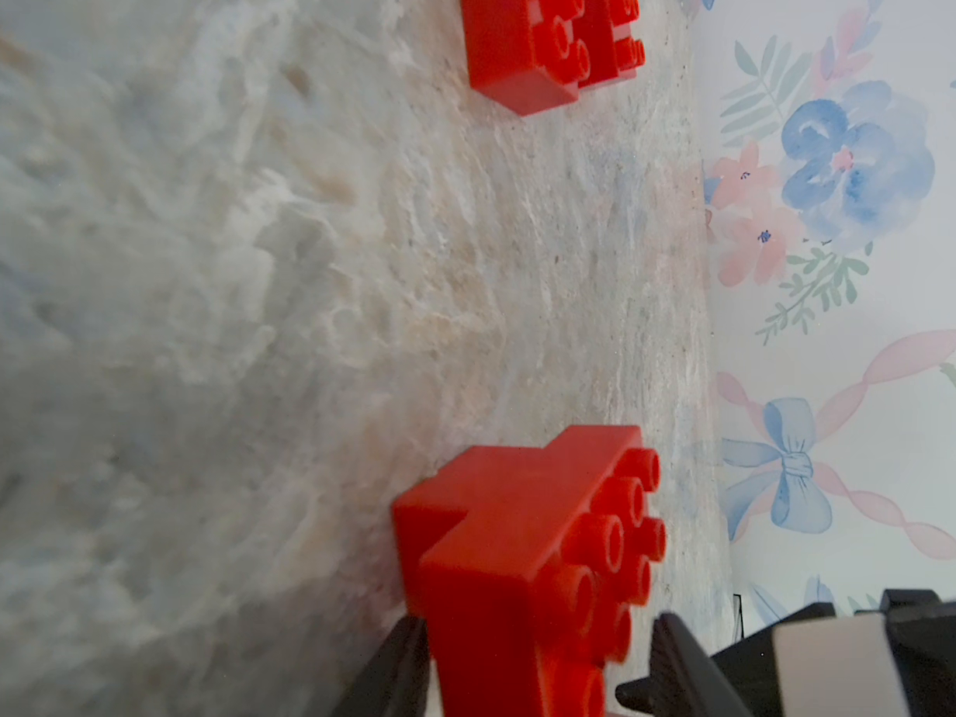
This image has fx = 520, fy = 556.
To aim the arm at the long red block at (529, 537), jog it 0.1 inches to the left and 0.9 inches up.
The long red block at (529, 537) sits 3.3 inches from the camera.
